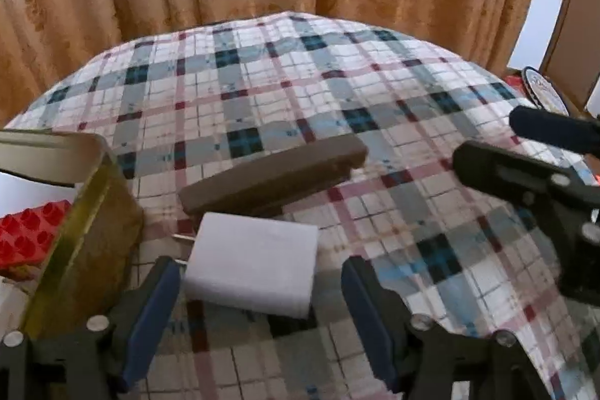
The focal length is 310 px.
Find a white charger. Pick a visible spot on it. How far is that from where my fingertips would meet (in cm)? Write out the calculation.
Where the fingertips would meet: at (258, 263), depth ≈ 13.1 cm
White charger: at (258, 264), depth ≈ 12.1 cm
Ahead = object depth − fingertip depth = 12.1 − 13.1 = -1.0 cm
Right of the fingertips ≈ 0.0 cm
Down from the fingertips ≈ -0.2 cm
Total distance = √(ahead² + right² + down²) = √((-1.0)² + 0.0² + (-0.2)²) = 1.0 cm
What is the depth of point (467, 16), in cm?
48.3
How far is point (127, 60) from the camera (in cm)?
26.1
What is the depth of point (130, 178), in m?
0.182
